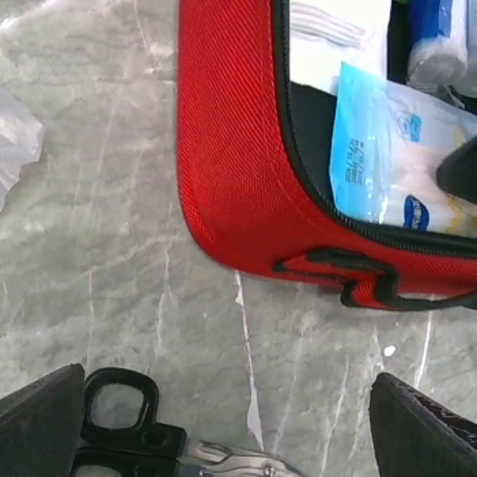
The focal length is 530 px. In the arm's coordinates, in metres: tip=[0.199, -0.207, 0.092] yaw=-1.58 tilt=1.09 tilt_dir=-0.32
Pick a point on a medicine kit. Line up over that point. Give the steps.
Medicine kit: at (237, 167)
Spot straight below the gripper: (139, 381)
Gap right in the picture ≈ 0.016 m
Gap up in the picture ≈ 0.075 m
Picture right, in the arm's axes = (cos(yaw), sin(yaw)) = (cos(-1.58), sin(-1.58)) = (-0.009, -1.000)
Picture up, in the arm's axes = (-sin(yaw), cos(yaw)) = (1.000, -0.009)
Move = gap right × picture right + gap up × picture up = 0.016 × (-0.009, -1.000) + 0.075 × (1.000, -0.009) = (0.075, -0.017) m
New position = tip + move = (0.199, -0.207) + (0.075, -0.017) = (0.274, -0.224) m
Length of the move = √(0.075² + (-0.017)²) = 0.077 m
Lined up before the move (within 0.02 m)? 0.077 ≥ 0.02, so no
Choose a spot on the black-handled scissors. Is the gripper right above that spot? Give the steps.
Black-handled scissors: at (120, 450)
Spot straight below the gripper: (139, 381)
Gap right in the picture ≈ -0.007 m
Gap up in the picture ≈ -0.027 m
Picture right, in the arm's axes = (cos(yaw), sin(yaw)) = (cos(-1.58), sin(-1.58)) = (-0.009, -1.000)
Picture up, in the arm's axes = (-sin(yaw), cos(yaw)) = (1.000, -0.009)
Move = gap right × picture right + gap up × picture up = -0.007 × (-0.009, -1.000) + (-0.027) × (1.000, -0.009) = (-0.027, 0.007) m
New position = tip + move = (0.199, -0.207) + (-0.027, 0.007) = (0.172, -0.200) m
Length of the move = √((-0.027)² + 0.007²) = 0.028 m
Lined up (within 0.02 m)? 0.028 ≥ 0.02, so no
